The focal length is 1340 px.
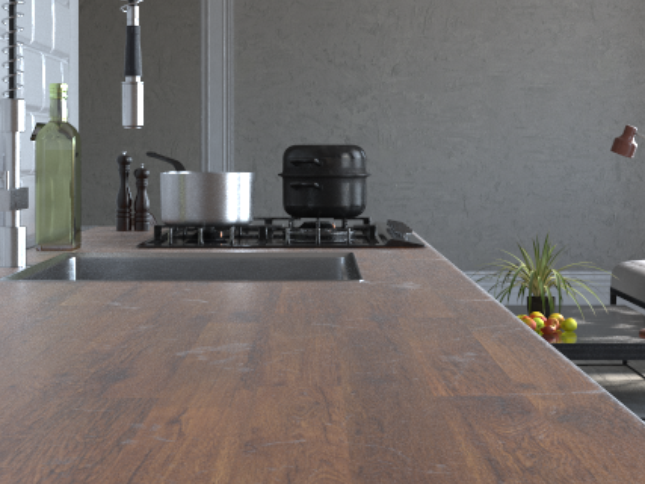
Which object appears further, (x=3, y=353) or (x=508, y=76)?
(x=508, y=76)

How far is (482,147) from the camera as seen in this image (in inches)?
324

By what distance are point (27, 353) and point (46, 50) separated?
161 cm

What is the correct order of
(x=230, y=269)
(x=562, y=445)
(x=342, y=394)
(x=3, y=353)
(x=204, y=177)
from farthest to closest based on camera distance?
(x=204, y=177)
(x=230, y=269)
(x=3, y=353)
(x=342, y=394)
(x=562, y=445)

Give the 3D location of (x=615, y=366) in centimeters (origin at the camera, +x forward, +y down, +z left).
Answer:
(642, 59, -139)

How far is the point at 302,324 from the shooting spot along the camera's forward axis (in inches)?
50.3

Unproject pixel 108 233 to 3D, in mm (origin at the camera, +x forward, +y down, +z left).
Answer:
(2711, -18, 435)

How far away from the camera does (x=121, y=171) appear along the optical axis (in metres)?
2.79

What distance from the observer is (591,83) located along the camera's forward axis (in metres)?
8.19

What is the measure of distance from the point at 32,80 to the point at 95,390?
163 cm

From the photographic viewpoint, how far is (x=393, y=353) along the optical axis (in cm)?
110

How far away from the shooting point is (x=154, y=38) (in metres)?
10.5

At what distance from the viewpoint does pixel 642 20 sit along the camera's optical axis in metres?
8.17

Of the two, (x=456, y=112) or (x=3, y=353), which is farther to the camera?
(x=456, y=112)

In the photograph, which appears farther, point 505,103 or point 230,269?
point 505,103

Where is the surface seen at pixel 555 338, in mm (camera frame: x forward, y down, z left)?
(5280, 372, -910)

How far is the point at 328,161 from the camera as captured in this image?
263 centimetres

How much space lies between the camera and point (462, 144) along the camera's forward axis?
8222mm

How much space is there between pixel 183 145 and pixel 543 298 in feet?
18.1

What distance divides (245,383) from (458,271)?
0.92 m

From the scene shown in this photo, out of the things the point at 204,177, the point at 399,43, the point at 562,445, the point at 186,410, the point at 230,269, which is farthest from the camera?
the point at 399,43

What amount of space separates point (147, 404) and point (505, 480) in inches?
11.3

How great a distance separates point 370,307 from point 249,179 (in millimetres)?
1041
